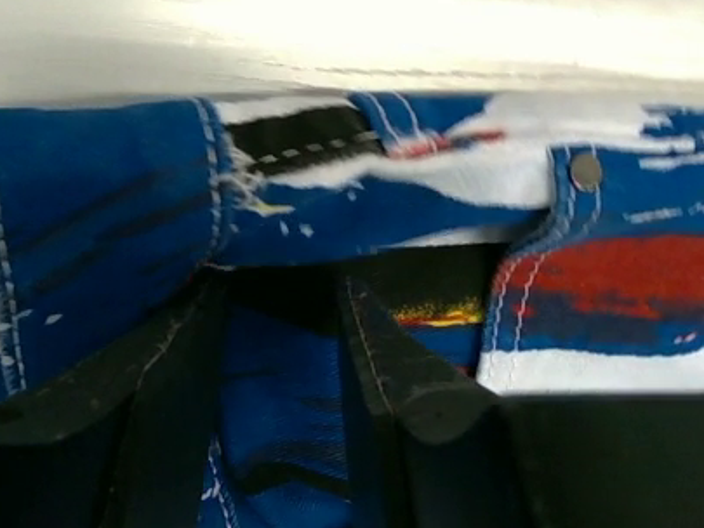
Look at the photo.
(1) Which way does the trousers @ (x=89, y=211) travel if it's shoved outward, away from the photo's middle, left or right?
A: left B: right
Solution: A
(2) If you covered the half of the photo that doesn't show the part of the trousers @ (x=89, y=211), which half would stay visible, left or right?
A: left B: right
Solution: A
